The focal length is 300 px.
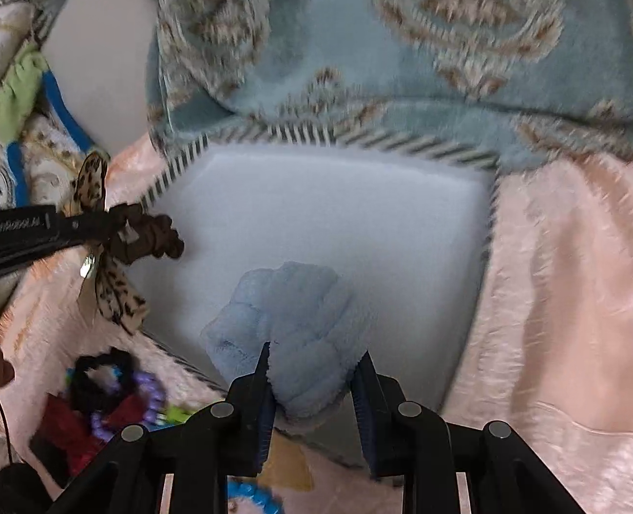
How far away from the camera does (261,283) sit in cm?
11.7

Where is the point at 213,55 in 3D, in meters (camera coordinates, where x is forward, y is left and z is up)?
(0.321, 0.134, 0.273)

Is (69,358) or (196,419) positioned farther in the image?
(69,358)

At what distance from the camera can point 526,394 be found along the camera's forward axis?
118mm

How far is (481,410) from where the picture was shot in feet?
0.422

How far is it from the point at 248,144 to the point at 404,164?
0.166 meters

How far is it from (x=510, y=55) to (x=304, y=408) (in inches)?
13.65

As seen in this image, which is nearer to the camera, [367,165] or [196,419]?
[196,419]

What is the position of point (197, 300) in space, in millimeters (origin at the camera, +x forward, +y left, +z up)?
(222, 94, -34)

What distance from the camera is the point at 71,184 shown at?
0.553m

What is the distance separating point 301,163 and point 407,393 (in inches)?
9.00

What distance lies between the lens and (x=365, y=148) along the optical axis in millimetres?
254

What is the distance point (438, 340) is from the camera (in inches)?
6.20

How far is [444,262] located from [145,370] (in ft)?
0.770

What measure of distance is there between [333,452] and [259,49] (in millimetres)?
410

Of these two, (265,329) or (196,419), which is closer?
(196,419)

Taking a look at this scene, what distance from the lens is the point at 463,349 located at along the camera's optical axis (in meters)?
0.148

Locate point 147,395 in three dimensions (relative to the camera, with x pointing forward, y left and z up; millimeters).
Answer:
(174, 122, -98)

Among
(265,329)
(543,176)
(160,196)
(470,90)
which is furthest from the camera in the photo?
(160,196)

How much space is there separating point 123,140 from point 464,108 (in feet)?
2.293

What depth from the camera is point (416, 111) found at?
27.2 cm

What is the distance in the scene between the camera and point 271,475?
134 mm

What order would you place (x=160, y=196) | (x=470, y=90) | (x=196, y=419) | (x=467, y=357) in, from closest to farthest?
1. (x=196, y=419)
2. (x=467, y=357)
3. (x=470, y=90)
4. (x=160, y=196)
